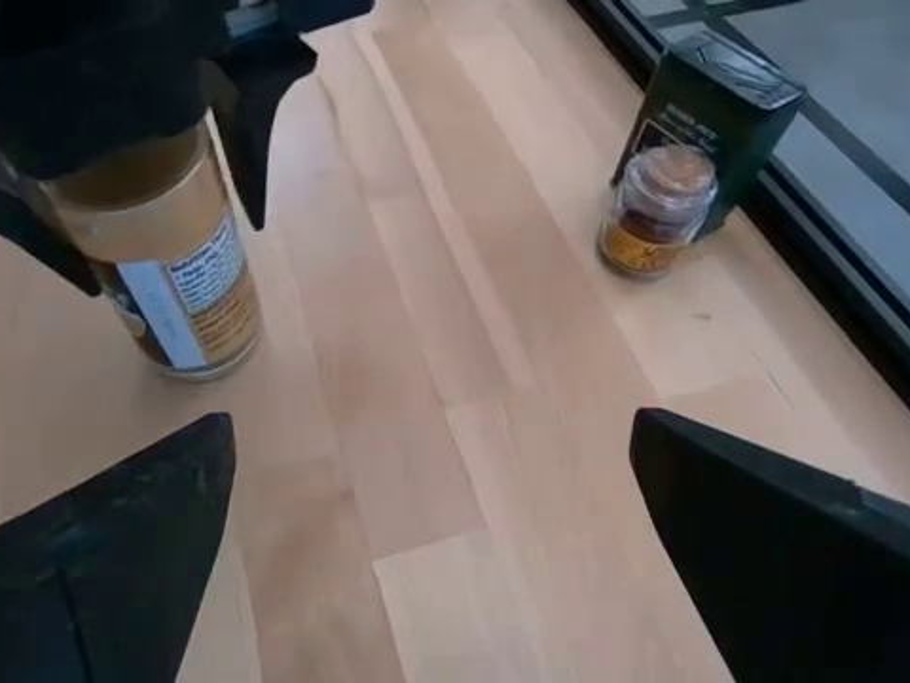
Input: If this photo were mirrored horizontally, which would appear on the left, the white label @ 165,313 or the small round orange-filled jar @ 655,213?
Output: The small round orange-filled jar.
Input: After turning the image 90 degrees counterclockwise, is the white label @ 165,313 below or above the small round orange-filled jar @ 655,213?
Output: Below.
